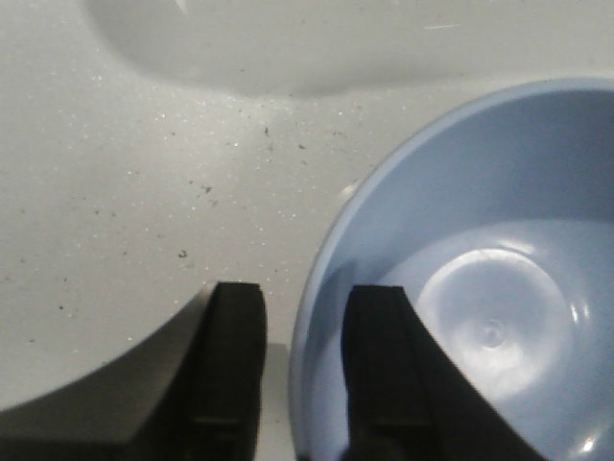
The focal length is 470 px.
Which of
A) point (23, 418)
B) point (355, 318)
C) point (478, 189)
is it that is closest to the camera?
point (23, 418)

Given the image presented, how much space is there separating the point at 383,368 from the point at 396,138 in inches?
3.90

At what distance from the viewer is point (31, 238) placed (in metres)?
0.157

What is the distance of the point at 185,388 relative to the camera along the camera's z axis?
0.078 m

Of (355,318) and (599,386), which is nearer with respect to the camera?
(355,318)

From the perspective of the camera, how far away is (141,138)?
0.529 feet

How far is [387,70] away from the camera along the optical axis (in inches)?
6.59

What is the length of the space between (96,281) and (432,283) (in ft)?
0.367

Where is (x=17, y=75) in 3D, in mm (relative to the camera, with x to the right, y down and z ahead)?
(-98, -45, 161)

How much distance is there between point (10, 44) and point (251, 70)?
3.24 inches

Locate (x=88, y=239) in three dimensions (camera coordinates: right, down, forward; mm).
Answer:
(-73, 10, 158)

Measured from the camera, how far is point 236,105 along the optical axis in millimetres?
164

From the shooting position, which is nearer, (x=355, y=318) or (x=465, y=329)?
(x=355, y=318)

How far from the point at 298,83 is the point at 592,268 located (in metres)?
0.115

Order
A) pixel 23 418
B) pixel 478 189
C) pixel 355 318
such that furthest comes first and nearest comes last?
pixel 478 189 > pixel 355 318 > pixel 23 418

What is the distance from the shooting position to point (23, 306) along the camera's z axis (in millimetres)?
155

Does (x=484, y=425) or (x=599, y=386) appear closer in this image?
(x=484, y=425)

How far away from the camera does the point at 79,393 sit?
0.070 metres

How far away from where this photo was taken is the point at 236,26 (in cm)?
16.6

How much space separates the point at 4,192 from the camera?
0.517 feet

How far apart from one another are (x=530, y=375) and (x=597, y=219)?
56 mm

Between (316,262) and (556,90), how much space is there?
6.9cm

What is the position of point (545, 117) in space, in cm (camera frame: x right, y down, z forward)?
(6.0, -2.3, 12.0)
